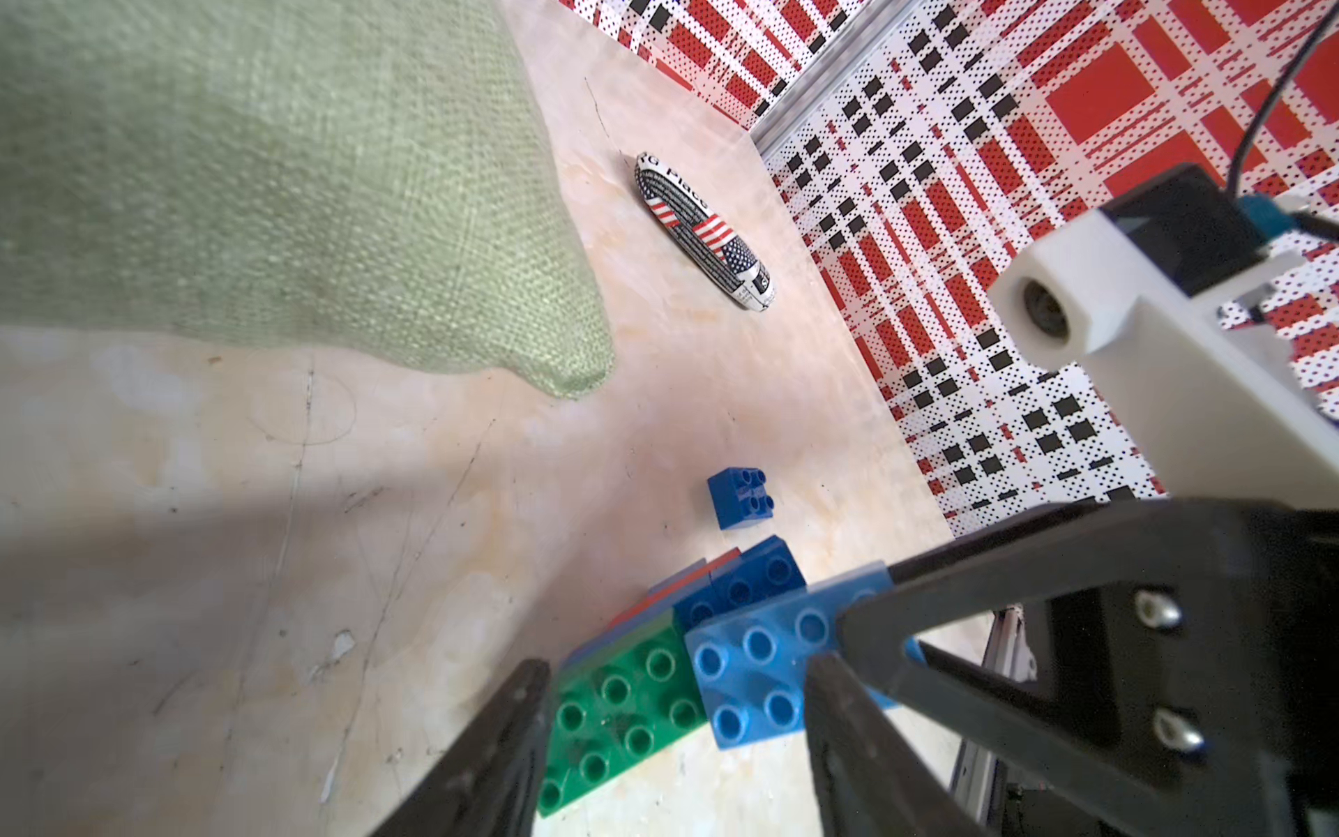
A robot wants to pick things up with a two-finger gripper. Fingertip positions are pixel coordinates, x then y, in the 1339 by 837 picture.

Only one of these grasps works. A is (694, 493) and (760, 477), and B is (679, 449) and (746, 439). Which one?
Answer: A

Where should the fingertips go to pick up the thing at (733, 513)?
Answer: [[697, 451], [764, 558]]

